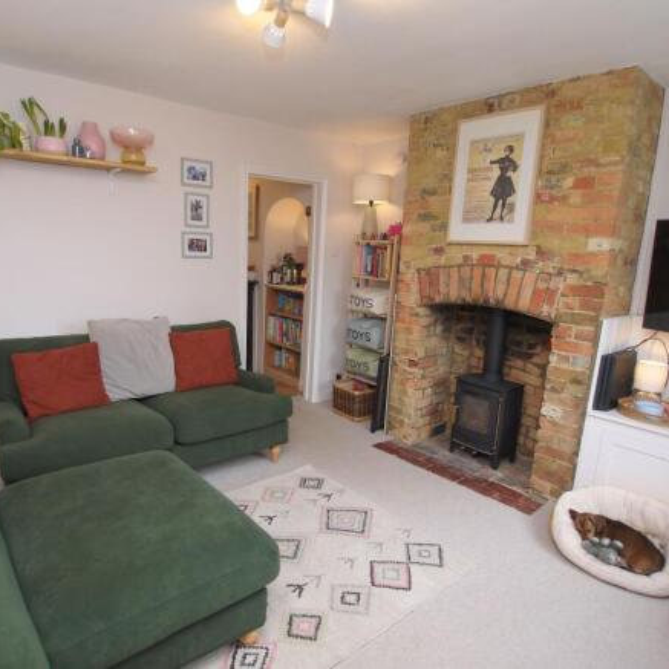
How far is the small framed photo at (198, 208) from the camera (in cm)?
318.0
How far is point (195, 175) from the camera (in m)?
3.126
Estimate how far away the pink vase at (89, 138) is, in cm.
261.2
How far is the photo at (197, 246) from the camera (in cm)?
322.7
